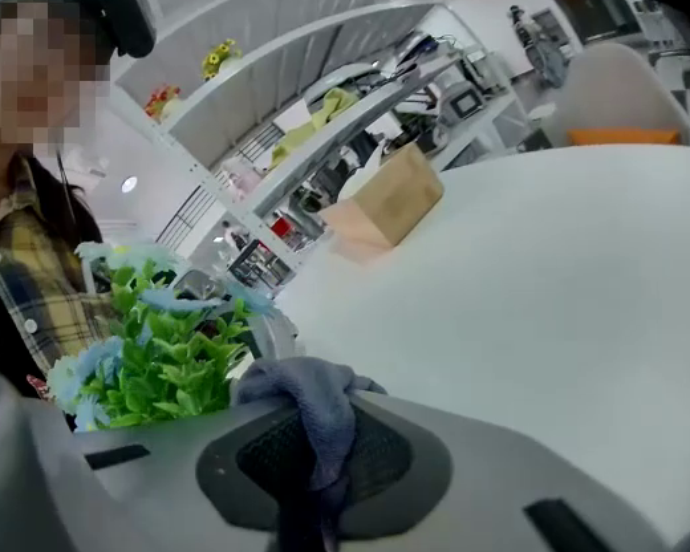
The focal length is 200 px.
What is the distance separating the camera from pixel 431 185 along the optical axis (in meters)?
0.253

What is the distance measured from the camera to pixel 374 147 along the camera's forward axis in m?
1.757

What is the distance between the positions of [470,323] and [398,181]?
0.191m

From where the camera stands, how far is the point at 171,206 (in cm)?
514.5

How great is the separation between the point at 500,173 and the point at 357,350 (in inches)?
10.44

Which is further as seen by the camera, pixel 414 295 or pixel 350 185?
pixel 350 185

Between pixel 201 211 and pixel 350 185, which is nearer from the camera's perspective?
pixel 350 185

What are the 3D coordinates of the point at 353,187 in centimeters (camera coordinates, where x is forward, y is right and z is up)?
(31.5, 1.5, 14.3)

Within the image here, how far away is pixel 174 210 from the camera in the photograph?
17.167 ft

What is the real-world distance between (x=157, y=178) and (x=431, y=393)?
819.2 centimetres

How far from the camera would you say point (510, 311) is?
10.3 cm

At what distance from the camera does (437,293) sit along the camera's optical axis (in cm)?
15.5

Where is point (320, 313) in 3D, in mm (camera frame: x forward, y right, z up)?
(273, -34, -52)

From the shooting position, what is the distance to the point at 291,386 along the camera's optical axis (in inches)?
3.25

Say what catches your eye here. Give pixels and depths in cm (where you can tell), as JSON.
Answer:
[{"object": "grey-blue cloth", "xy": [320, 410], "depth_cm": 7.7}, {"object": "plant", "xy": [157, 352]}]

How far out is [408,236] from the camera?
0.829ft

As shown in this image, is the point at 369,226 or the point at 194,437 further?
the point at 369,226

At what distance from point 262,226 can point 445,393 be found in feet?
2.171
